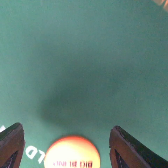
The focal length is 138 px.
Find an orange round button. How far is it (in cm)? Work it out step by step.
Location: (72, 153)
Endpoints: (46, 151), (98, 151)
Size in pixels = 98 - 46 = 52 px
True size ≈ 4.5 cm
Depth = focal length · true size / size in pixels = 138 · 4.5 / 52 = 11.9 cm
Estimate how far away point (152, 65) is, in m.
0.12
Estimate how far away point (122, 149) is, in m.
0.07
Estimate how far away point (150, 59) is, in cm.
11.5
